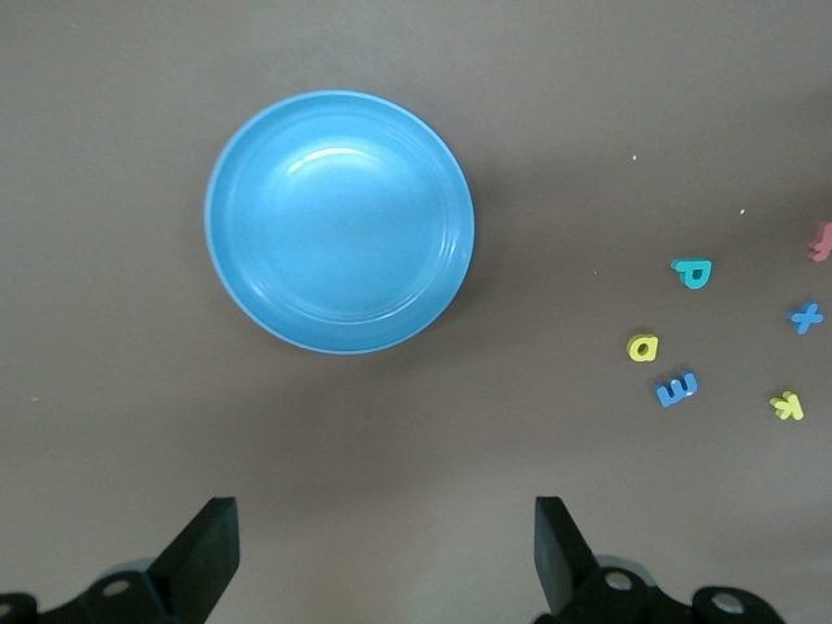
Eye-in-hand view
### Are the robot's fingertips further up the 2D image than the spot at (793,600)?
yes

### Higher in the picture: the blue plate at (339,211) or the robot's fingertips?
the blue plate at (339,211)

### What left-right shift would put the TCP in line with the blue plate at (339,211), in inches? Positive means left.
+2.0

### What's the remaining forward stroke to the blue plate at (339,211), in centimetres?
23.3

